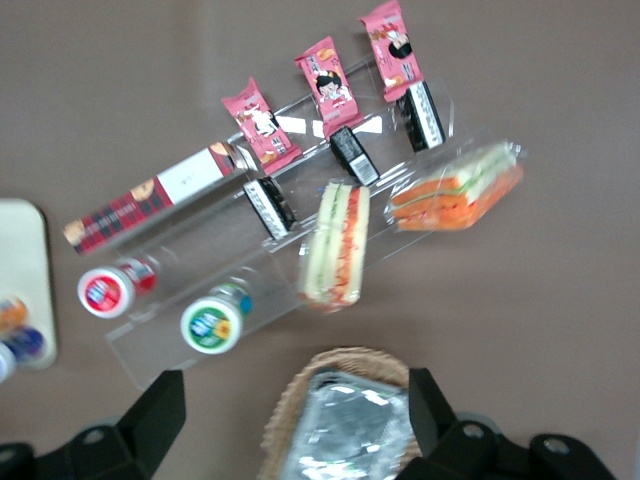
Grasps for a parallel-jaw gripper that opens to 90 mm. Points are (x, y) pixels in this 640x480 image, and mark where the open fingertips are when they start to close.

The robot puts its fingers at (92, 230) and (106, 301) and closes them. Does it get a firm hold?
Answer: No

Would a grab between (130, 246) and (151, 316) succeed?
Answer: No

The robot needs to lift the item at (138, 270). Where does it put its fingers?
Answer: [[103, 258], [132, 316]]

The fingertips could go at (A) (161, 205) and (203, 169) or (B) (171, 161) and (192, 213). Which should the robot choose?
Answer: B

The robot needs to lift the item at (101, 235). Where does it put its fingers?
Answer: [[147, 179], [172, 221]]

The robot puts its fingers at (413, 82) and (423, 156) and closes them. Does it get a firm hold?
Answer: No

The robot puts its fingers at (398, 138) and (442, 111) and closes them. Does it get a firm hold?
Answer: Yes

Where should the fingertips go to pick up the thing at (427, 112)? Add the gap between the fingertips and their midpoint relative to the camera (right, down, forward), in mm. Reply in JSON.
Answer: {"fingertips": [[393, 126], [440, 107]], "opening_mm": 60, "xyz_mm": [112, -150, 465]}

